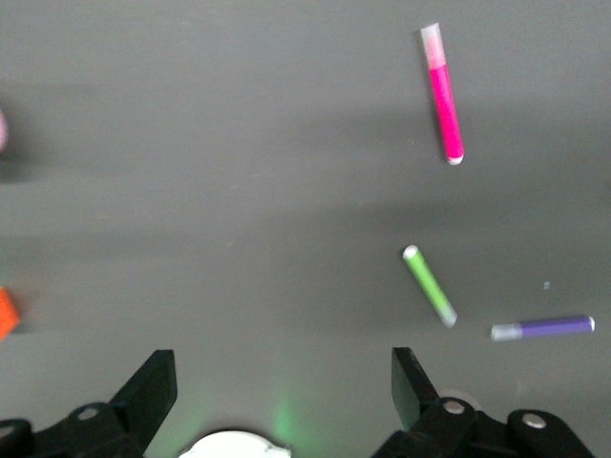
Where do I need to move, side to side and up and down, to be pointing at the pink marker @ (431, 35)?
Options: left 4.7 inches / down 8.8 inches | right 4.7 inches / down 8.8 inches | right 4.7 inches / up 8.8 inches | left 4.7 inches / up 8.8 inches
right 4.7 inches / up 8.8 inches
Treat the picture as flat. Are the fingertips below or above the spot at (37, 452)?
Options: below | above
above
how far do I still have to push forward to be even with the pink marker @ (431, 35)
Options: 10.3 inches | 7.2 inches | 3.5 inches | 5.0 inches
7.2 inches
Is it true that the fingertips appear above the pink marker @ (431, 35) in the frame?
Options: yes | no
no
